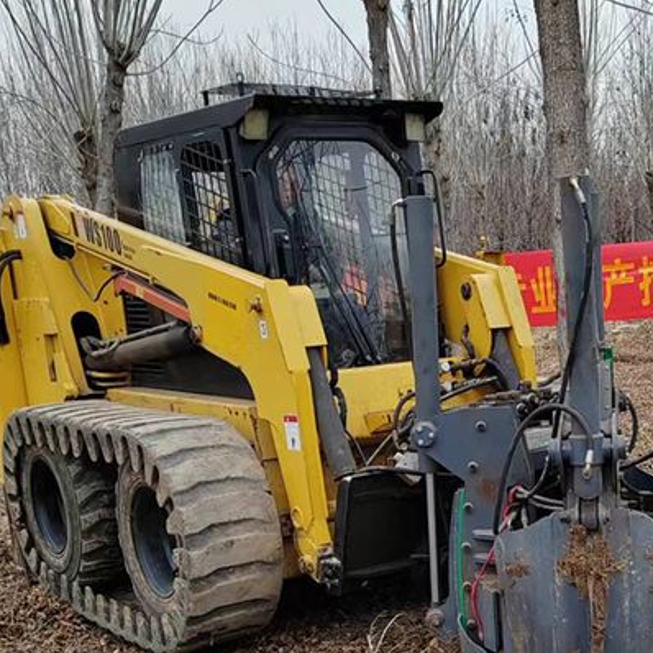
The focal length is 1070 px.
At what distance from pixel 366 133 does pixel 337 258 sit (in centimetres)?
66

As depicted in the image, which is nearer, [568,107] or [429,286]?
[429,286]

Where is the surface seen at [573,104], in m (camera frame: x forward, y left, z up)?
(5.23, -1.23, 1.11)

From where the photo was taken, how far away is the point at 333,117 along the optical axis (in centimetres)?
511

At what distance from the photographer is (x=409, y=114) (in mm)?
5285

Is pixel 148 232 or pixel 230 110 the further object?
pixel 148 232

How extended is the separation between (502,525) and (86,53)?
664 cm

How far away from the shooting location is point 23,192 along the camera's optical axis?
19255 mm

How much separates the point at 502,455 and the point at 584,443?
458 millimetres

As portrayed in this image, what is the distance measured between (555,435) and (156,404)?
252cm

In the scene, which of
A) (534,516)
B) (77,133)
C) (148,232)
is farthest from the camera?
(77,133)

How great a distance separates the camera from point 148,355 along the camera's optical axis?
5.50 m

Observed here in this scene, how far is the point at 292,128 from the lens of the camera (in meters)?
4.99

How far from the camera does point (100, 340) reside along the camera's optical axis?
20.0ft

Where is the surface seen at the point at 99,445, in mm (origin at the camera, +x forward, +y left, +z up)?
(5153, 1076, -563)

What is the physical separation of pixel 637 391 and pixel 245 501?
9.03 meters

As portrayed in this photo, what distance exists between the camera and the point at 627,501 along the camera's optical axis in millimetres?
4101

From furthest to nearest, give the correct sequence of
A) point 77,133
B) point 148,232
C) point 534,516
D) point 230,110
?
point 77,133, point 148,232, point 230,110, point 534,516

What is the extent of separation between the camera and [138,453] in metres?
4.75

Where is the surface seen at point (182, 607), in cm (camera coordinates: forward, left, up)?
(444, 58, -115)

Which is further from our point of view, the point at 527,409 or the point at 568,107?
the point at 568,107

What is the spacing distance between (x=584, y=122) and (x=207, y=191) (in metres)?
1.93

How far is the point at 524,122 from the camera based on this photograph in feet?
87.4
